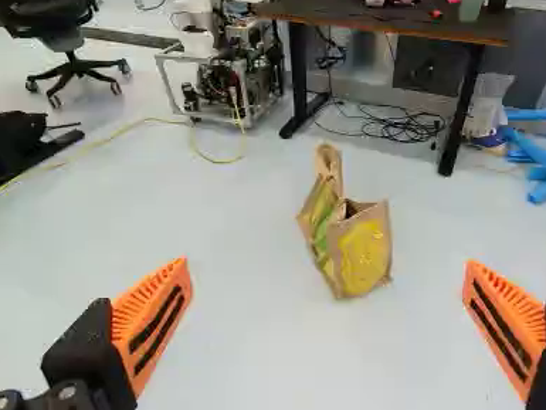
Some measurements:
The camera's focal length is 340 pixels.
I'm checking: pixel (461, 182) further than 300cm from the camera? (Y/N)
N
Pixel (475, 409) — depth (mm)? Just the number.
832
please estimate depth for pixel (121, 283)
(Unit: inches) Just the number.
50.9
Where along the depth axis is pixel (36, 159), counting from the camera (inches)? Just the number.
76.9
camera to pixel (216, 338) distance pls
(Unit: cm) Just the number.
109.3
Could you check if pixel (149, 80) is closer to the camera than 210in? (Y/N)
Y
